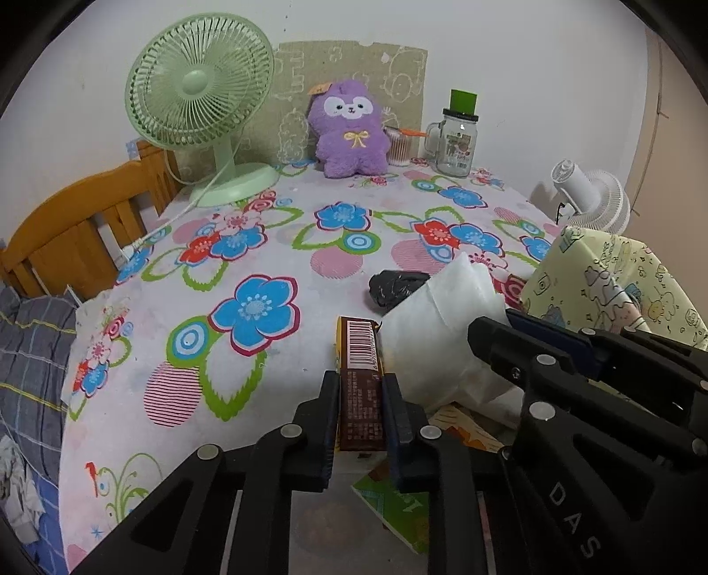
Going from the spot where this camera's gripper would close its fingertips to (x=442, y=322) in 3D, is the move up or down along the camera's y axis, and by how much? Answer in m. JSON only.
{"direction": "up", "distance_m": 0.028}

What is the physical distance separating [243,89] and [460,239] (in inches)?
13.88

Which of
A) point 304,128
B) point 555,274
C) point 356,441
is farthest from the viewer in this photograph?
point 304,128

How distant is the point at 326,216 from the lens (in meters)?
0.342

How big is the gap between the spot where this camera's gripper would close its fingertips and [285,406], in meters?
0.070

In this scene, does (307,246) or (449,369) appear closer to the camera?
(449,369)

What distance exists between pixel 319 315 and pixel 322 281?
0.041 meters

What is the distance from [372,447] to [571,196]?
82.8 cm

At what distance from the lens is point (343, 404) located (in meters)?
0.107

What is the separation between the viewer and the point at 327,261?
0.901 feet

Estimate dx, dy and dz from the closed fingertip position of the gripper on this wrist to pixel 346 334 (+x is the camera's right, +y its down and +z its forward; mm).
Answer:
(-5, -22, 4)

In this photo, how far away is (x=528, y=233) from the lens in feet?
1.122

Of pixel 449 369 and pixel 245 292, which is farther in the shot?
pixel 245 292

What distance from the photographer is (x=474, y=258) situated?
0.286 m

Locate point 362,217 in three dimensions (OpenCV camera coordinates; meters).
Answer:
(0.007, -0.118, 0.339)

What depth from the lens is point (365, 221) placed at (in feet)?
1.094

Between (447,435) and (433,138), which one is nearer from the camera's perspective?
(447,435)

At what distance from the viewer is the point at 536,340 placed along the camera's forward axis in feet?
0.276

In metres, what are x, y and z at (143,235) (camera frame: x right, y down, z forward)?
(-0.530, -0.183, 0.505)

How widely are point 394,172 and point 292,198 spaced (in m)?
0.211

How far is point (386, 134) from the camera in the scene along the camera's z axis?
470mm

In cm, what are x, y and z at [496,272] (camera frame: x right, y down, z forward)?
(15.5, -4.1, 27.2)

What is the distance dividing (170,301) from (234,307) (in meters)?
0.081

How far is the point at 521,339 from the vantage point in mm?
88

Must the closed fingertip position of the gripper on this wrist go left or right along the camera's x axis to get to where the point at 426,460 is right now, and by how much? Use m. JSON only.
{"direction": "right", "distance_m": 0.021}

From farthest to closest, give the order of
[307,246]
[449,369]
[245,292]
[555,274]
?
1. [307,246]
2. [245,292]
3. [555,274]
4. [449,369]
